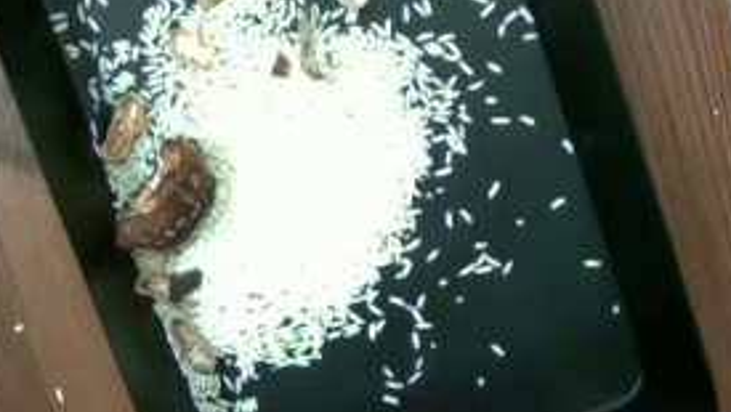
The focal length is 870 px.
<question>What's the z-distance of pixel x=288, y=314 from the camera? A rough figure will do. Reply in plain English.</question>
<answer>Estimated at 32 centimetres.</answer>
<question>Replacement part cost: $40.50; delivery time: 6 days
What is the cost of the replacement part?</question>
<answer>$40.50</answer>
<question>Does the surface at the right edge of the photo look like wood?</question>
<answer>Yes, it is brown with a visible wood grain.</answer>
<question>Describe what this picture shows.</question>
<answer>A dark tray on a brown wood-grain surface holds a bright pile of white, rice-like grains, with some brown pieces along the left and top of the pile and loose grains scattered to the right.</answer>
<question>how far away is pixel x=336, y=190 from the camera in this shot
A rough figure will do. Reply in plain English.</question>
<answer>Looks like 32 centimetres.</answer>
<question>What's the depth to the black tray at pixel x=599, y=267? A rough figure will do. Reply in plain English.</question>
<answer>Approximately 33 centimetres.</answer>
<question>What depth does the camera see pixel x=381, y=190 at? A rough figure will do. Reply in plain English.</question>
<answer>32 centimetres or so.</answer>
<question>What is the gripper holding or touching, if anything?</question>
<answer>No gripper can be seen in the photo, and nothing appears to be held.</answer>
